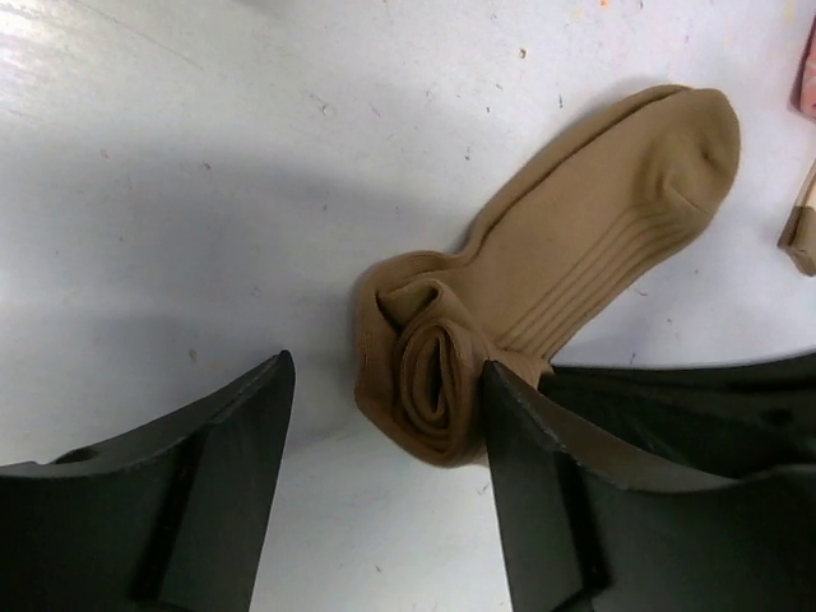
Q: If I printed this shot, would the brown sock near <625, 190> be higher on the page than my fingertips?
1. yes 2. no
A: 1
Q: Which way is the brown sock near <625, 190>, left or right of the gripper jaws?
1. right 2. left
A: 1
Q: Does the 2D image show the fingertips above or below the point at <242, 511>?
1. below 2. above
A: 2
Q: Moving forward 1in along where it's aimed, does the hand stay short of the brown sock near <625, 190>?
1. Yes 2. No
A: 1
